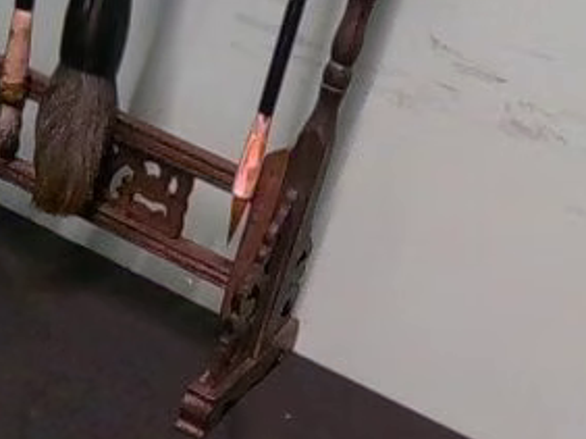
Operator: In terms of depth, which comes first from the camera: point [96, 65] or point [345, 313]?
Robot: point [96, 65]
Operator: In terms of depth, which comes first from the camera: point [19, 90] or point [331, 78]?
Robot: point [331, 78]
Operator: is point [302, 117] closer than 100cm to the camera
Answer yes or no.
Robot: yes
